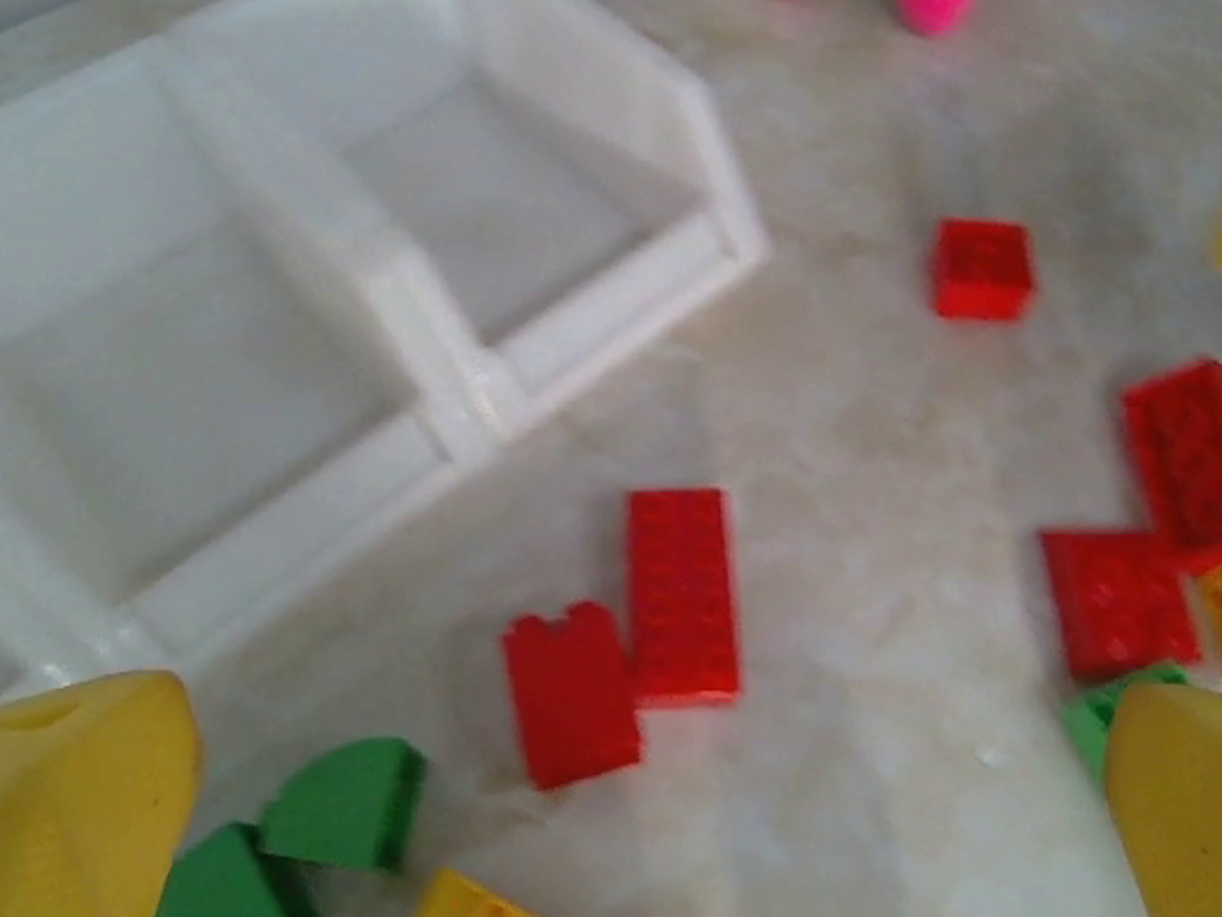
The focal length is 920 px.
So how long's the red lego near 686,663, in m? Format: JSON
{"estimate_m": 0.064}
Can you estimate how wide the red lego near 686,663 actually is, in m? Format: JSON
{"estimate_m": 0.030}
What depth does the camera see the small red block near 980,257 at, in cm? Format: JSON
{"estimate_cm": 33.4}
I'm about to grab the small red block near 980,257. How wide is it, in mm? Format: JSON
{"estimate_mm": 35}
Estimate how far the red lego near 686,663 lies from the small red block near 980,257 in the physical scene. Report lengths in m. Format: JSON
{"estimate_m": 0.184}
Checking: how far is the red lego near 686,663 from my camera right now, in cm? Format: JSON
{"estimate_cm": 25.9}
